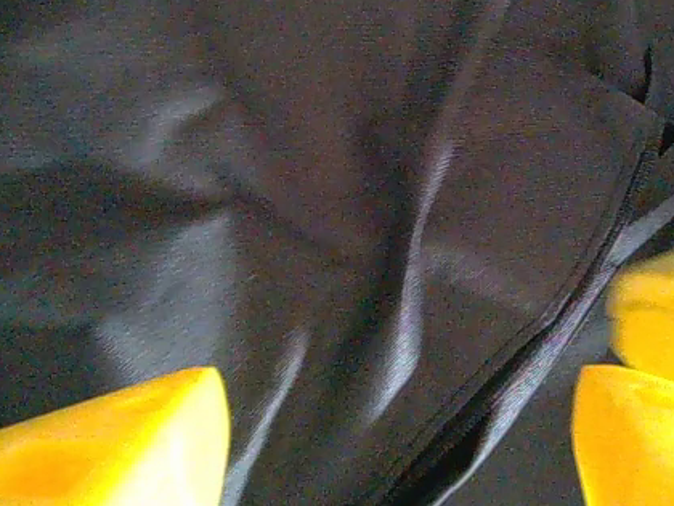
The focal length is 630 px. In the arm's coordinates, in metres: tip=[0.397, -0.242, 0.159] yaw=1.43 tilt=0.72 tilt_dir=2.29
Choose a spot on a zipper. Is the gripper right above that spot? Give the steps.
Zipper: pixel (411, 495)
Where the gripper would land: (256, 316)
Error right in the picture ≈ 0.042 m
Error up in the picture ≈ -0.051 m
Picture right, in the arm's axes = (cos(yaw), sin(yaw)) = (cos(1.43), sin(1.43)) = (0.140, 0.990)
Picture up, in the arm's axes = (-sin(yaw), cos(yaw)) = (-0.990, 0.140)
Move = error right * picture right + error up * picture up = 0.042 * (0.140, 0.990) + (-0.051) * (-0.990, 0.140) = (0.056, 0.034) m
Goal = tip + move = (0.397, -0.242) + (0.056, 0.034) = (0.453, -0.208) m
Length of the move = sqrt(0.056^2 + 0.034^2) = 0.066 m
Lined up (within 0.02 m)? 0.066 >= 0.02, so no
